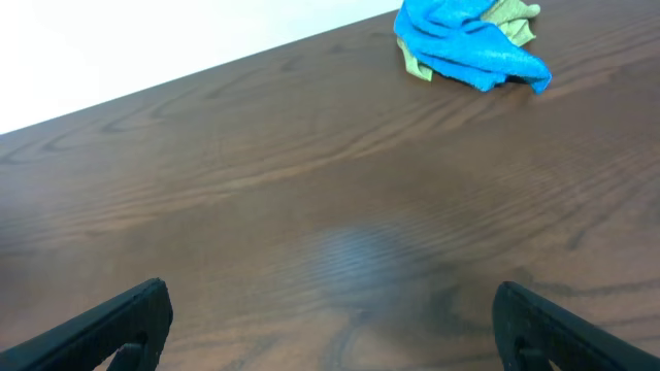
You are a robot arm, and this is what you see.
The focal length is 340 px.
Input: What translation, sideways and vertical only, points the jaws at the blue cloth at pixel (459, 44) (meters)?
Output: 0.167 m right and 0.057 m up, roughly.
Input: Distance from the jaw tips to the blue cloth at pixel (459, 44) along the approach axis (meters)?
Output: That'd be 0.393 m.
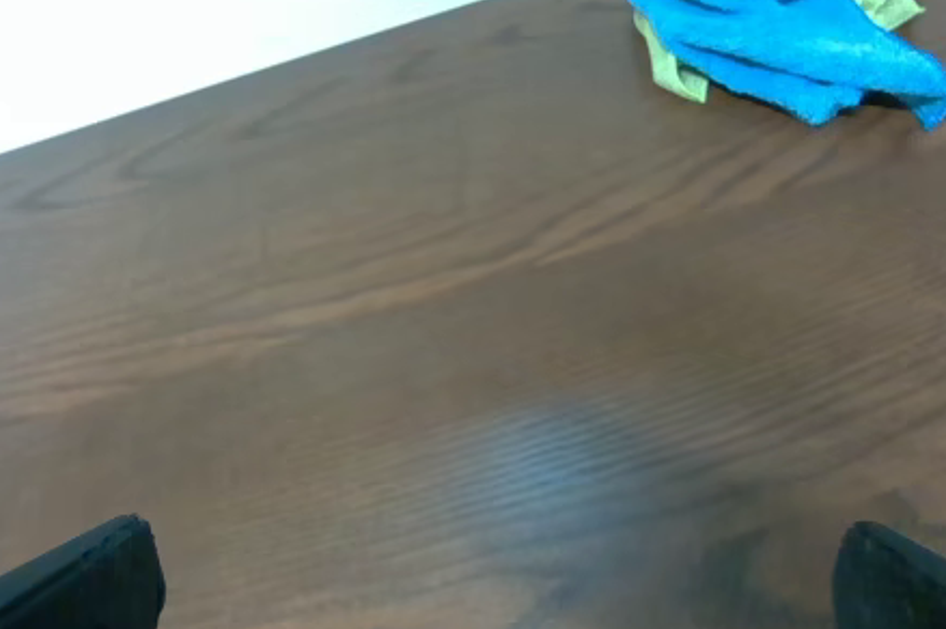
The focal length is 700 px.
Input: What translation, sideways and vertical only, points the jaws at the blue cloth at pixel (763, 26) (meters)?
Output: 0.167 m right and 0.057 m up, roughly.
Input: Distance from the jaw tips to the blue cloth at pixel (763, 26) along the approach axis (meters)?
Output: That'd be 0.393 m.
